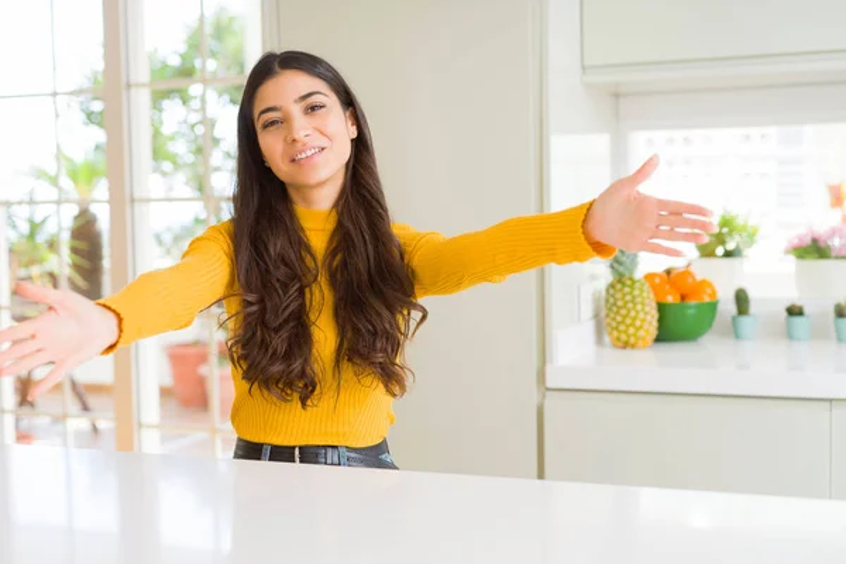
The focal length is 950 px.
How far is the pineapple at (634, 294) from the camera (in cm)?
239.5
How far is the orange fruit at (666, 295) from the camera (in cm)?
254.1
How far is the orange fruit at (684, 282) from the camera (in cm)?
258.0
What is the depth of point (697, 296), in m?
2.553
